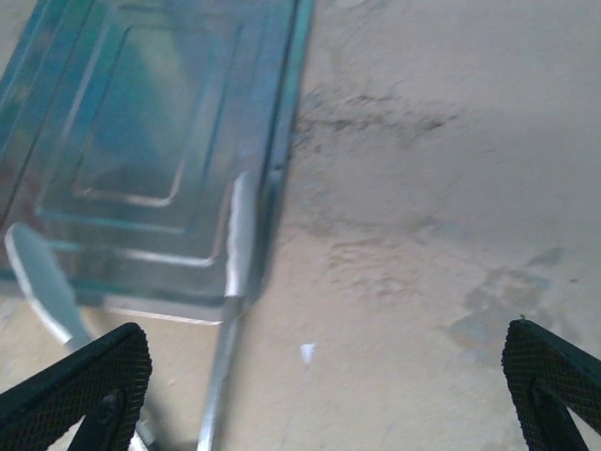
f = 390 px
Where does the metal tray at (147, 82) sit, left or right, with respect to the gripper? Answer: Left.
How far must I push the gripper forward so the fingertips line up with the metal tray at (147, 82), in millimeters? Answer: 297mm.
